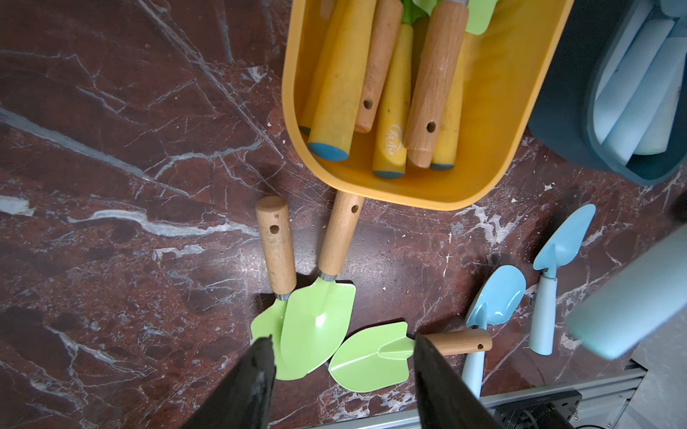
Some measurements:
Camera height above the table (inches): 8.0
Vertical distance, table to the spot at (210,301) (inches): 0.0
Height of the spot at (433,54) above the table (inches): 2.1
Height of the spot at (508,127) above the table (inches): 2.3
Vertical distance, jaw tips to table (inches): 5.2
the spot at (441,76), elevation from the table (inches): 2.2
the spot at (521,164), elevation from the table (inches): 0.0
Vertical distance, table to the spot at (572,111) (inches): 2.2
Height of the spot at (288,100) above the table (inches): 2.6
